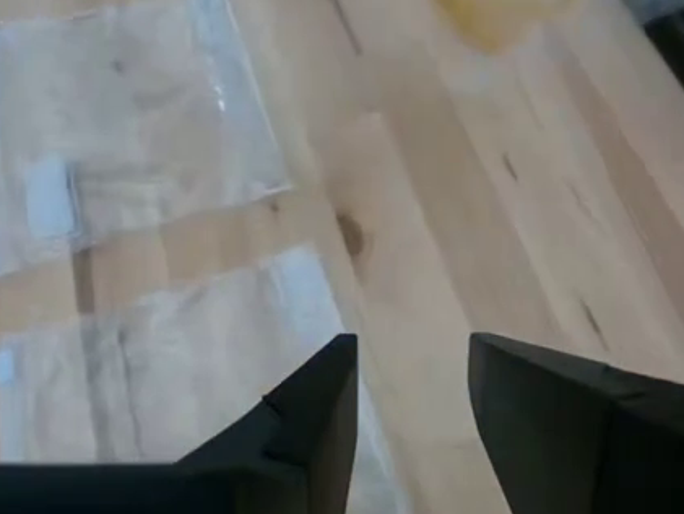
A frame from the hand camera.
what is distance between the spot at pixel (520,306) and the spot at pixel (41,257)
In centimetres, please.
23.3
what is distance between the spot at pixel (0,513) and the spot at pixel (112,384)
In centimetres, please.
21.6
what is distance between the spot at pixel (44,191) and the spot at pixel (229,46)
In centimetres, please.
13.2
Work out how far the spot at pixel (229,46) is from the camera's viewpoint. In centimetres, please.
31.6
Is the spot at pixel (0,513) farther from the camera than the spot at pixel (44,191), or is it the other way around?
spot at pixel (44,191)
